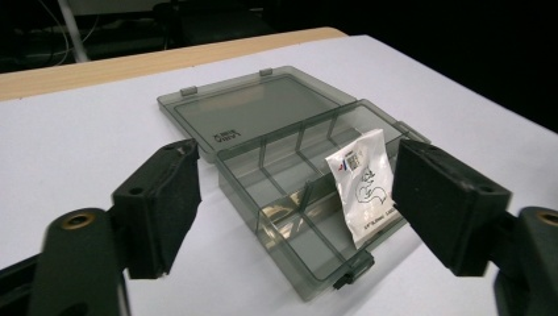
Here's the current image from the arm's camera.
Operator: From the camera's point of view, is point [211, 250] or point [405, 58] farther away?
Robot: point [405, 58]
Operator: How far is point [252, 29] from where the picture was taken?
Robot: 0.997 meters
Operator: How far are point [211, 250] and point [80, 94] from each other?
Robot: 0.245 meters
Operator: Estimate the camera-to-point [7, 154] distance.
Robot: 0.247 meters
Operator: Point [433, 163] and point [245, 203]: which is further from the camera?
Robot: point [245, 203]
